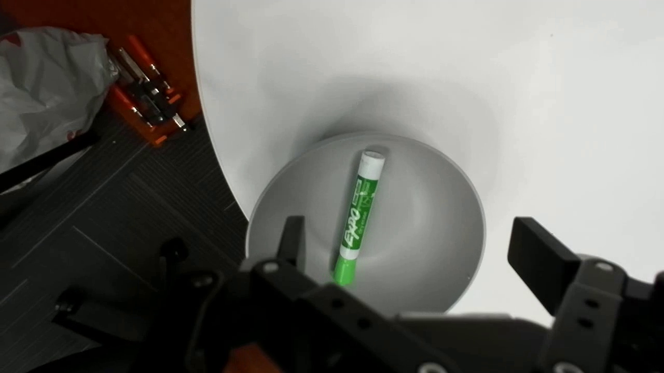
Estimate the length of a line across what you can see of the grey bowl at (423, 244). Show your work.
Real size ≈ 16.1 cm
Edges: (272, 179), (480, 258)
Size in the image = sqrt((480 - 272)^2 + (258 - 179)^2) = 222 px
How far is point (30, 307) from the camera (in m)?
1.214
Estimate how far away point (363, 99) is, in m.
0.297
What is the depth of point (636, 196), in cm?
34.6
